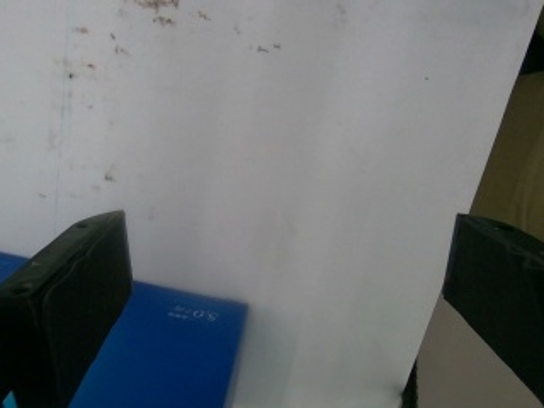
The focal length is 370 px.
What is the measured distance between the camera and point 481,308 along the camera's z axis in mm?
83

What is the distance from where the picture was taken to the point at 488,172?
35.1cm

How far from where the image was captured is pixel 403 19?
0.237 meters

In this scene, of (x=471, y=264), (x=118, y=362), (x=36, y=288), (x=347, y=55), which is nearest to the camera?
(x=36, y=288)

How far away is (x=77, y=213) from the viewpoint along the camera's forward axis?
0.276 m

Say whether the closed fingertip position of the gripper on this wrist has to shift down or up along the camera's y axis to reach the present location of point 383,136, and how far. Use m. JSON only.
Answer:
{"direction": "up", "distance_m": 0.053}

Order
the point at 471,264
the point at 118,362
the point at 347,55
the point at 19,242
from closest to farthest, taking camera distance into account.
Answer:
the point at 471,264
the point at 118,362
the point at 347,55
the point at 19,242

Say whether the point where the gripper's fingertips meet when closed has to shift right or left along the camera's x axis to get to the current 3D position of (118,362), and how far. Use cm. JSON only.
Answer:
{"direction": "left", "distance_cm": 9.0}

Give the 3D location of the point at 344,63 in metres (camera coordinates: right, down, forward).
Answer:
(0.047, -0.092, 0.244)

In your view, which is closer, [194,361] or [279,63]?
[194,361]

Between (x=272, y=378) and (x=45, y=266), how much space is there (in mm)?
271

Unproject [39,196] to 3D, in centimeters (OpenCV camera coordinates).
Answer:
(-18.0, -0.6, 27.5)

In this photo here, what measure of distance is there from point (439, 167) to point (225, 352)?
0.613ft

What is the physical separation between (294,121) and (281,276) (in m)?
0.114

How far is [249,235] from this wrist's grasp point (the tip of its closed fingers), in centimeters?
16.2

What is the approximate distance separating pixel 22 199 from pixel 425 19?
315mm

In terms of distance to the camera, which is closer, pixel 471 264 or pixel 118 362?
pixel 471 264

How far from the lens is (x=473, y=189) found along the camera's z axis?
26.0 centimetres

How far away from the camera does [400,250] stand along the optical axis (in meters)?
0.272

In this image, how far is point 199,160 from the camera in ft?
0.862

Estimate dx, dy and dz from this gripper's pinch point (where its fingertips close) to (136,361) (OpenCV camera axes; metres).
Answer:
(-0.081, 0.083, 0.094)

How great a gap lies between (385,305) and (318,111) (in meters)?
0.151

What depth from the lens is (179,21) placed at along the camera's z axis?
242mm

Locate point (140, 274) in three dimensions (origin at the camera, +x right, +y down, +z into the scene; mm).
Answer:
(-104, 56, 286)

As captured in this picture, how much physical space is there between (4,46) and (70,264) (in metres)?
0.267

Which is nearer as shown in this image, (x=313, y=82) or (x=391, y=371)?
(x=313, y=82)

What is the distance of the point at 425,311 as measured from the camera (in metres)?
0.282
